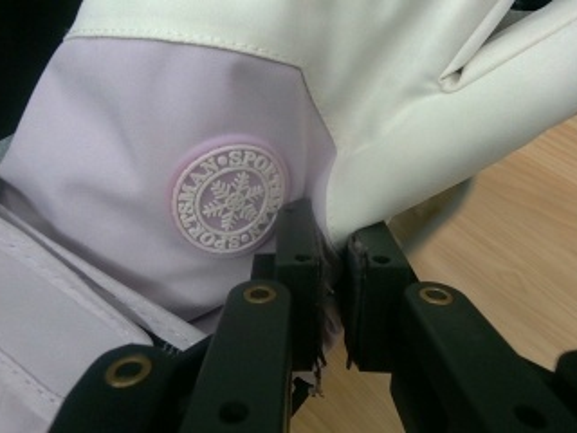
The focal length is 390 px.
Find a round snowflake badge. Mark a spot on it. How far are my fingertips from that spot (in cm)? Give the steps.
Where the fingertips would meet: at (317, 239), depth ≈ 11.2 cm
Round snowflake badge: at (231, 204), depth ≈ 8.9 cm
Forward = object depth − fingertip depth = 8.9 − 11.2 = -2.3 cm
Right of the fingertips ≈ -2.1 cm
Down from the fingertips ≈ -0.9 cm
Distance = √(forward² + right² + down²) = √((-2.3)² + (-2.1)² + (-0.9)²) = 3.2 cm
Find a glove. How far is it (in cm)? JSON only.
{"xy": [175, 136], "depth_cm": 7.9}
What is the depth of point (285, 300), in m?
0.07
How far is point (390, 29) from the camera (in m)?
0.08
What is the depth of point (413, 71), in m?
0.08
